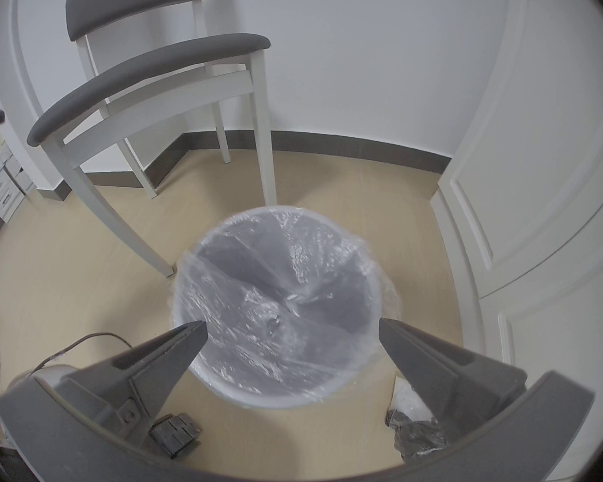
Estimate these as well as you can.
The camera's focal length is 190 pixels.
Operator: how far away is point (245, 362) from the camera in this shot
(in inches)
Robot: 6.6 inches, roughly.
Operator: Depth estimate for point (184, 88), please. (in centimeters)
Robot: 17.8 centimeters.
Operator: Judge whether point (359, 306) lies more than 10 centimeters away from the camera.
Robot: Yes.
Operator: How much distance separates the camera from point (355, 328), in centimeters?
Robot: 19.0 centimeters, roughly.
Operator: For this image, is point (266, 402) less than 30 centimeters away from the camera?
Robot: Yes.
